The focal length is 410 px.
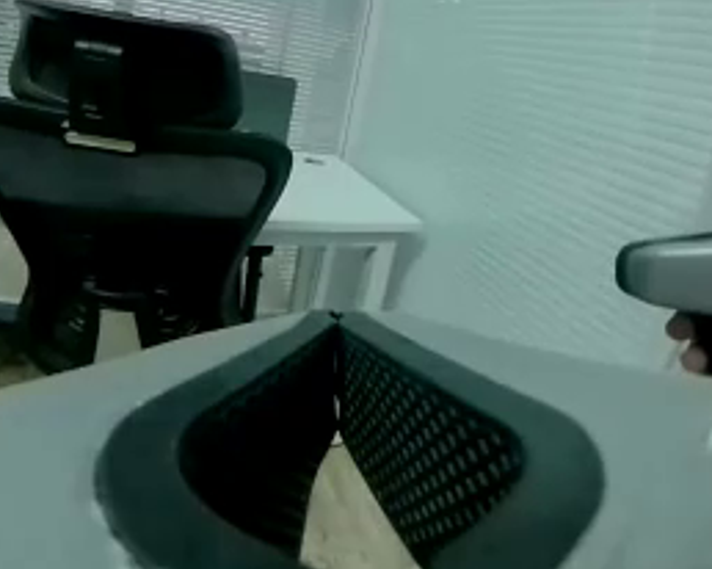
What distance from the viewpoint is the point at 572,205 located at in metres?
0.68

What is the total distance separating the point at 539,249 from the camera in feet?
2.50

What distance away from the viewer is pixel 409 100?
1064 mm

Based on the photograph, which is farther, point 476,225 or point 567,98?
point 476,225

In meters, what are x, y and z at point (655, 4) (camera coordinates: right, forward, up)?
(0.476, 0.459, 0.378)

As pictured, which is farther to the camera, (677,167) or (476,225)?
(476,225)

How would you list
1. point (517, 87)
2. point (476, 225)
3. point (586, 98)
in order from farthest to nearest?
point (476, 225)
point (517, 87)
point (586, 98)

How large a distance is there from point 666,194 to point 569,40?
322 mm

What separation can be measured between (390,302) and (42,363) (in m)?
0.88

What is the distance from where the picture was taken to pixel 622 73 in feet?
1.79

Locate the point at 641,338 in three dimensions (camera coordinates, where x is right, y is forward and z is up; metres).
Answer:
(0.429, 0.609, -0.110)

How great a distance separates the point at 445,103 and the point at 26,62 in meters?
0.88

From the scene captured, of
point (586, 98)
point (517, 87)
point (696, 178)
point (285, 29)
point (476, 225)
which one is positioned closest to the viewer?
point (696, 178)

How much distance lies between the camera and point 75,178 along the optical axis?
0.54 metres

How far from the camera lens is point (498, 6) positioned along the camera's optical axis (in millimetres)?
731

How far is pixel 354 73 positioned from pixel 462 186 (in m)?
0.68

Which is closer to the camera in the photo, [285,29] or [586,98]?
[586,98]

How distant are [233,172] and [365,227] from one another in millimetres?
422

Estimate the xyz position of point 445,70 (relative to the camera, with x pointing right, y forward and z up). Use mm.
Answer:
(232, 919, 510)

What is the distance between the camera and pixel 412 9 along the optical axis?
0.99 m

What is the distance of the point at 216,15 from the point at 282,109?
0.38 m

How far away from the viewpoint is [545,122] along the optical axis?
700 millimetres

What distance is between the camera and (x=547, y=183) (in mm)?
721
